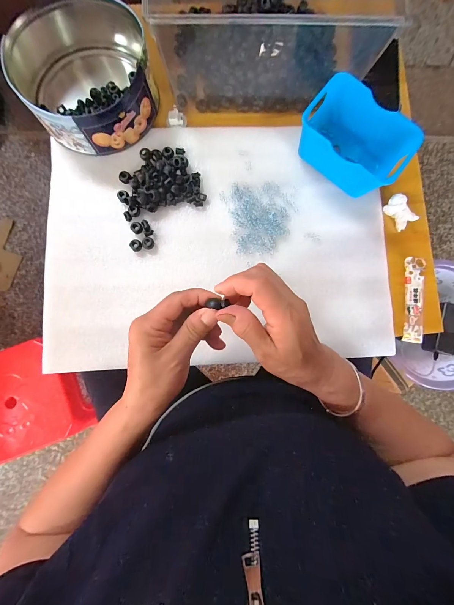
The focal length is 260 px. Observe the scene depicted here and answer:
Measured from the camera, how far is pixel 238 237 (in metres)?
0.393

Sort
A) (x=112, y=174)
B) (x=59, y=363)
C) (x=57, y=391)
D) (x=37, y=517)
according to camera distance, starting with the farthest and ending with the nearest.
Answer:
(x=57, y=391) → (x=112, y=174) → (x=59, y=363) → (x=37, y=517)

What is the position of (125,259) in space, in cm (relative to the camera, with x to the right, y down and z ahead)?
(-15.6, -6.5, 39.0)

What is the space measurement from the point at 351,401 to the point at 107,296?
347mm

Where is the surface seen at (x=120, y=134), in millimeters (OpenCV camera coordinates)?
(-161, -254, 387)

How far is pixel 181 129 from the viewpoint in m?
0.408

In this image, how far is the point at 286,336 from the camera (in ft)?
0.691

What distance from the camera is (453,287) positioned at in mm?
660

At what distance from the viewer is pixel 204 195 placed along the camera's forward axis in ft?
1.303

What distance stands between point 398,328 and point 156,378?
38.4cm

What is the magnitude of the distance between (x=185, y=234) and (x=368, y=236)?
0.940ft

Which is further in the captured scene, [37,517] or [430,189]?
[430,189]

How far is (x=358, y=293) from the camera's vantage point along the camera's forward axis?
397 mm

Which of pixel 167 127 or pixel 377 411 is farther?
pixel 167 127

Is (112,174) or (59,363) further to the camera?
(112,174)

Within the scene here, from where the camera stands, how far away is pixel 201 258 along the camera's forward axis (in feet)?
1.277

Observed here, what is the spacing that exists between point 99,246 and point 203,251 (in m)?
0.158

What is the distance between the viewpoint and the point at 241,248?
39.3cm

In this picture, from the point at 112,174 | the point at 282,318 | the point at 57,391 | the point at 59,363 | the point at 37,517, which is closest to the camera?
the point at 282,318

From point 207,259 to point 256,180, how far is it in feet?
0.489

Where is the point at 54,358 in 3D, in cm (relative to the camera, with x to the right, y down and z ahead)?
(-23.9, 7.8, 35.5)

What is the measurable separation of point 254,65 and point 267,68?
20 mm

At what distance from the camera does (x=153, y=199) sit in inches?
15.11
